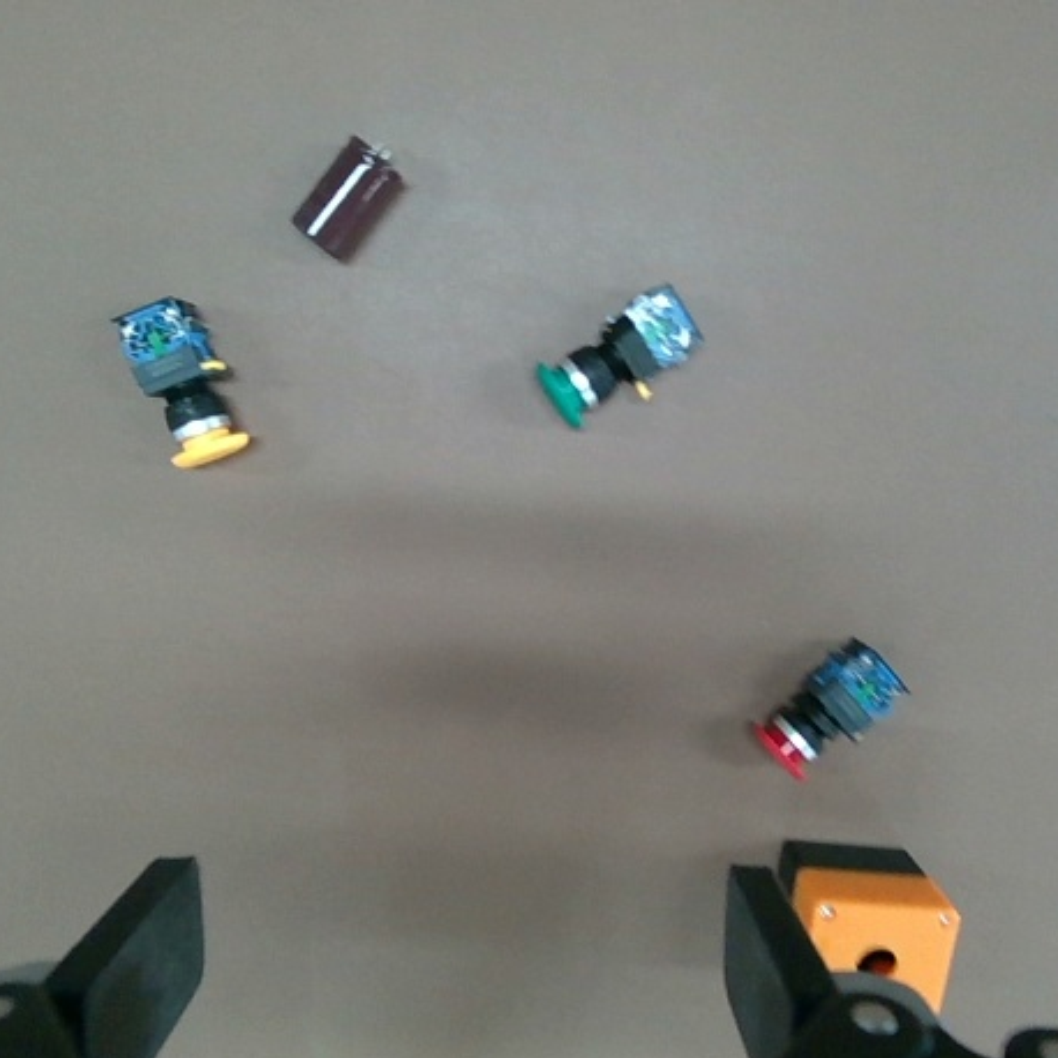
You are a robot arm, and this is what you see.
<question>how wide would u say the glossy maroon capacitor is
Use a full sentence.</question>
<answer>The true width of the glossy maroon capacitor is 3.0 centimetres.</answer>
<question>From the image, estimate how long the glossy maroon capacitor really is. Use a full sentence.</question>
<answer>Measured end to end, the glossy maroon capacitor is approximately 5.3 centimetres.</answer>
